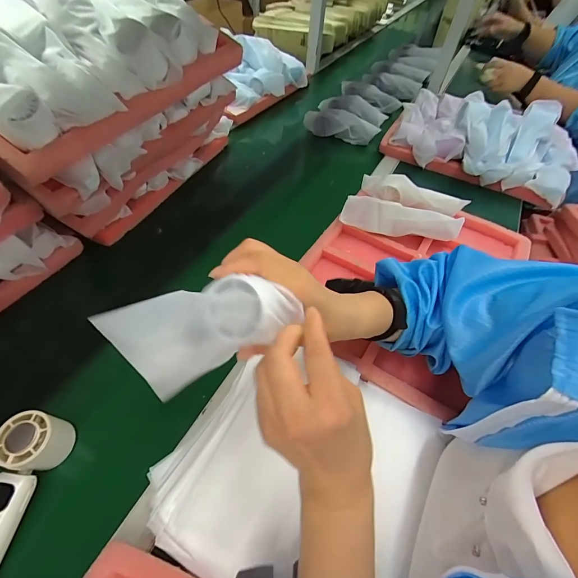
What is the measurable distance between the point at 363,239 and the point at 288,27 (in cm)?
104.1

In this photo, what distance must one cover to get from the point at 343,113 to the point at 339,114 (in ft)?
0.034

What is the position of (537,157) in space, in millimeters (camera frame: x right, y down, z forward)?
(566, -299, 723)

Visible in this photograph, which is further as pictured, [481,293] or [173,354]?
[481,293]

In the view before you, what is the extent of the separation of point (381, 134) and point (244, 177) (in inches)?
15.97

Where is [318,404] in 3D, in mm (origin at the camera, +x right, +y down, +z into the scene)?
(19, 73, 200)

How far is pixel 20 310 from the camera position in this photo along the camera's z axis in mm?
571

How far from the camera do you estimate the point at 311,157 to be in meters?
0.898

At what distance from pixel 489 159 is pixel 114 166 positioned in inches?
30.02

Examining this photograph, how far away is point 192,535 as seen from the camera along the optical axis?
0.287 metres

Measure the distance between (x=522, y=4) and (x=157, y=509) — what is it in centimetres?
300.5

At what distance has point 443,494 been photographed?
29.2 centimetres

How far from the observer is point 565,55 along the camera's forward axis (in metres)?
1.180

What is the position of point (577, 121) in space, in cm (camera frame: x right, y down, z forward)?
(82.9, -48.2, 91.4)

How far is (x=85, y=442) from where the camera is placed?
1.408ft

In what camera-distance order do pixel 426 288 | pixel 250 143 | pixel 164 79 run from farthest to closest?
pixel 250 143, pixel 164 79, pixel 426 288

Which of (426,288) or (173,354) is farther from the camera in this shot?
(426,288)

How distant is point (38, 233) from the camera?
504 millimetres

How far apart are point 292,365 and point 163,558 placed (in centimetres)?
24.8

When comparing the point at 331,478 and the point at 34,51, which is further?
the point at 34,51

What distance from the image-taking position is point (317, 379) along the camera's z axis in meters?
0.208

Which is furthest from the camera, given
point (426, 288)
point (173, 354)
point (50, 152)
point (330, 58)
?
point (330, 58)

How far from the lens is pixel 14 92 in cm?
38.5
